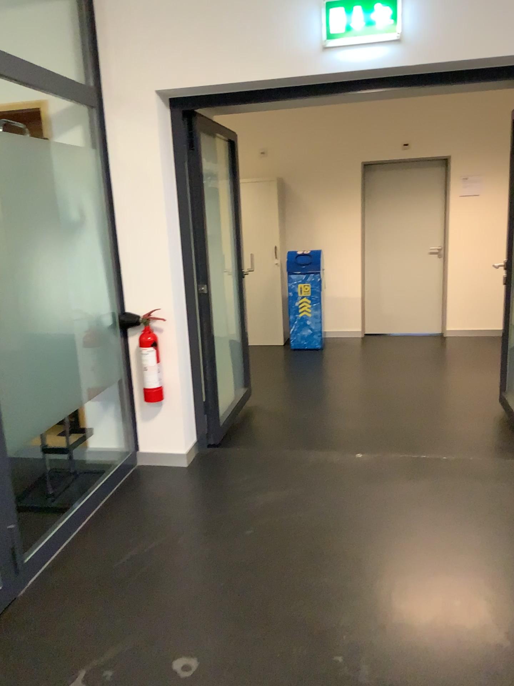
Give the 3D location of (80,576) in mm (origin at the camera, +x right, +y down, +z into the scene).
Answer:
(-721, 987, 2340)

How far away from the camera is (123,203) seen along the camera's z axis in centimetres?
304

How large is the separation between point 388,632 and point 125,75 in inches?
109

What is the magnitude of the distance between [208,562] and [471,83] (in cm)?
277

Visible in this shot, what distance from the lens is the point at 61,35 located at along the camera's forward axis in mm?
2980

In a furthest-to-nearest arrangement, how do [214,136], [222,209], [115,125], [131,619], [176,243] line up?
[222,209] > [214,136] > [176,243] > [115,125] > [131,619]

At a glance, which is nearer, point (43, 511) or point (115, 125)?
point (43, 511)

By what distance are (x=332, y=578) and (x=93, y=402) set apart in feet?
5.77

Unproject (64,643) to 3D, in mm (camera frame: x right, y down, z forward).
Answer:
(-661, 1060, 1965)

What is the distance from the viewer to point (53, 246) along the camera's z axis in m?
2.63

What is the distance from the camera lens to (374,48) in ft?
8.67

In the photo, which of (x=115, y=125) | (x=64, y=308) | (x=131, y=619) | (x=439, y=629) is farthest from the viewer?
(x=115, y=125)

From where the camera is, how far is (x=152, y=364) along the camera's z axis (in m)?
3.20

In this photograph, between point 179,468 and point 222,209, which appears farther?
point 222,209

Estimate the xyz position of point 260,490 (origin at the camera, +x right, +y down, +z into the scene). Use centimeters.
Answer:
(2, 81, 300)

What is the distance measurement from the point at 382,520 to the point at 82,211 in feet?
7.28

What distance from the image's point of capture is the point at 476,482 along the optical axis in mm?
2951

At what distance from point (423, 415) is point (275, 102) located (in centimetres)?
232

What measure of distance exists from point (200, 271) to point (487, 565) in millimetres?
2125

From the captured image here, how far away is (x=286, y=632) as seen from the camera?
196cm

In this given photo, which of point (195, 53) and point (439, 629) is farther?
point (195, 53)

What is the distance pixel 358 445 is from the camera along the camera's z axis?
3.55 meters

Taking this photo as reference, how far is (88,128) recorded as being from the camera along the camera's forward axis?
3.01 metres
